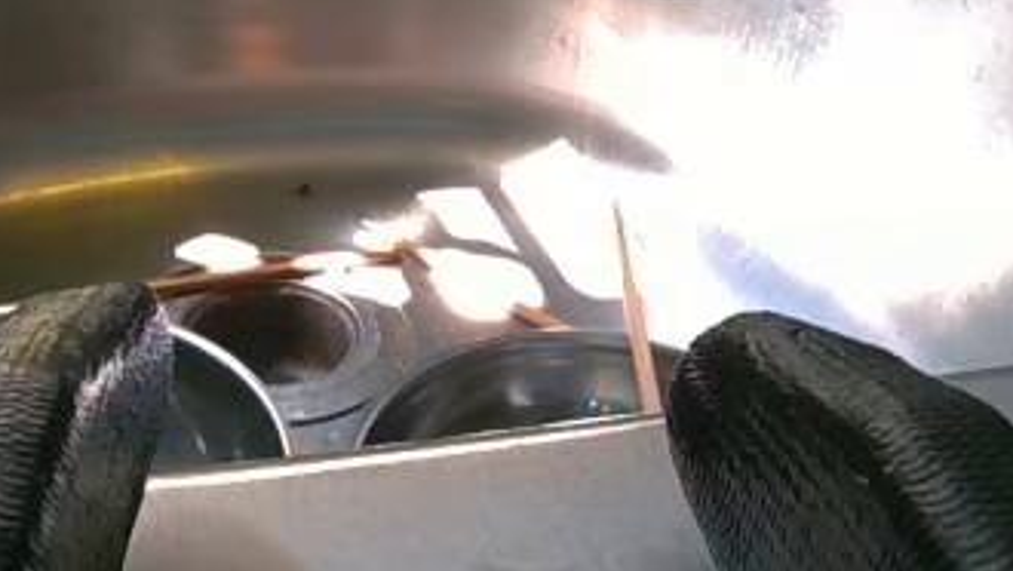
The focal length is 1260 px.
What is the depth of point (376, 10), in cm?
58.0
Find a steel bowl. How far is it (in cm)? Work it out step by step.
Position in the image: (535, 379)
Edges: (385, 399), (629, 367)
Size in the image = √((629 - 385)² + (399 - 367)²) = 246 px
Real size ≈ 8.9 cm
Depth = focal length × real size / size in the image = 1260 × 8.9 / 246 = 45.6 cm
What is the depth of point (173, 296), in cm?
51.8
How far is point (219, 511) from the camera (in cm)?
10.8
